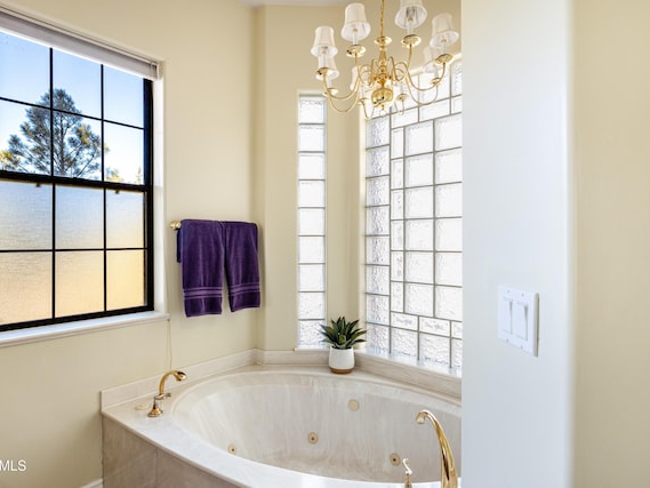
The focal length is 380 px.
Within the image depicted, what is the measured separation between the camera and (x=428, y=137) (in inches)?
99.8

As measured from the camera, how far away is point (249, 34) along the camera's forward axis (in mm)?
2832

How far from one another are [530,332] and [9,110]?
2344 millimetres

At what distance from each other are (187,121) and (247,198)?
67 centimetres

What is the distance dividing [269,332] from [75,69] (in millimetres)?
2024

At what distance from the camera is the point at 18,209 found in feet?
6.00

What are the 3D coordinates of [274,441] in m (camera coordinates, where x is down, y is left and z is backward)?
(1.27, 0.32, -2.43)

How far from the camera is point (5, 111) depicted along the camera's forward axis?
1783mm

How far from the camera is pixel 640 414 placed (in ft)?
1.99

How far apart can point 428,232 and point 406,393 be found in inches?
40.3

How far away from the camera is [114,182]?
221cm

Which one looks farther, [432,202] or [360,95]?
[432,202]

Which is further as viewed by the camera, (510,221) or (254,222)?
(254,222)

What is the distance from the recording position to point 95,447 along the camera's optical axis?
78.5 inches

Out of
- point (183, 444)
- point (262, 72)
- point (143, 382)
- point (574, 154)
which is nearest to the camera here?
point (574, 154)

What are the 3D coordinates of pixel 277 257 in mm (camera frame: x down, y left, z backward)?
(102, 360, -2825)

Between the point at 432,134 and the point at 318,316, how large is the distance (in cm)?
151

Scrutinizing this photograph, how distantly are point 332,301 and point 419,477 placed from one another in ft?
3.97

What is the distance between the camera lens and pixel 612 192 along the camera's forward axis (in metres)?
0.61

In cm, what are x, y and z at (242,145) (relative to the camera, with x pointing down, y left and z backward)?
(-73, 61, -279)

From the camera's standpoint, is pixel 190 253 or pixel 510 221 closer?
pixel 510 221

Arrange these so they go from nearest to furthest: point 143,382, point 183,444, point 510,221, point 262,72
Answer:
1. point 510,221
2. point 183,444
3. point 143,382
4. point 262,72

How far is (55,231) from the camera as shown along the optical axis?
1.95m
